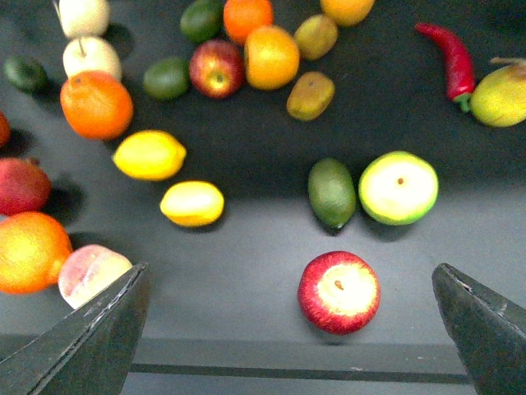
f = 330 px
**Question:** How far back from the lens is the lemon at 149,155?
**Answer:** 42.1 cm.

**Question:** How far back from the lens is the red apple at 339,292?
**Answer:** 31.9 cm.

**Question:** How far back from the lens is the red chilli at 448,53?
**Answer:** 46.0 cm.

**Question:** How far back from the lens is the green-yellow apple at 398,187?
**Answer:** 34.5 cm.

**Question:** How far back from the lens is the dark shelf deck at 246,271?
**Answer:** 39.4 cm.

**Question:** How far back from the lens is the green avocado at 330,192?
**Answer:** 37.2 cm.

